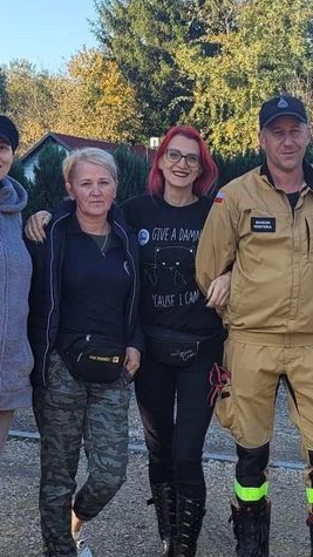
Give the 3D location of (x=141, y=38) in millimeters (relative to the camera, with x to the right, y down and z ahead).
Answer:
(-570, -10157, 37206)

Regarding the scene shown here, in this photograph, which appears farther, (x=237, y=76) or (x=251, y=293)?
(x=237, y=76)

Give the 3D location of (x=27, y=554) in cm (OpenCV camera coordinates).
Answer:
(-67, 144, 441)

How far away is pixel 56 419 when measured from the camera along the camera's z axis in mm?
3700

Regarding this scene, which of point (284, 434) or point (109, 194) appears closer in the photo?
point (109, 194)

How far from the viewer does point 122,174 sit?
12.4 m

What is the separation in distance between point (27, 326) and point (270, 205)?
1.16 metres

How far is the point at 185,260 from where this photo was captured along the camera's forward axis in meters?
3.81

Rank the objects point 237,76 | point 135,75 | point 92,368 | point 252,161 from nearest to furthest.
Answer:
point 92,368
point 252,161
point 237,76
point 135,75

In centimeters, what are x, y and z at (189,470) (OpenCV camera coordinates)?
(15, 87, 377)

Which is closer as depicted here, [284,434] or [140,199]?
[140,199]

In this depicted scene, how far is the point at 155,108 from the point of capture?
36.2 meters

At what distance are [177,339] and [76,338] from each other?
0.46m

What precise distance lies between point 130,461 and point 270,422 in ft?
8.70

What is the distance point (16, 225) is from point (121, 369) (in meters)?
0.75

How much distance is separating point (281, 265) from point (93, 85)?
35.4 metres

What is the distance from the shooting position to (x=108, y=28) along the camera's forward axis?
39363mm

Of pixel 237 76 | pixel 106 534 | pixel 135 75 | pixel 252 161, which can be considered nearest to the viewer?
pixel 106 534

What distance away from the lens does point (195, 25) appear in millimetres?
36664

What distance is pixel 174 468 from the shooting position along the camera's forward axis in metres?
3.86

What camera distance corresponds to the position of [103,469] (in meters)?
3.71

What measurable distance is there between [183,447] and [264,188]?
1210mm

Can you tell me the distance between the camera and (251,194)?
3712mm
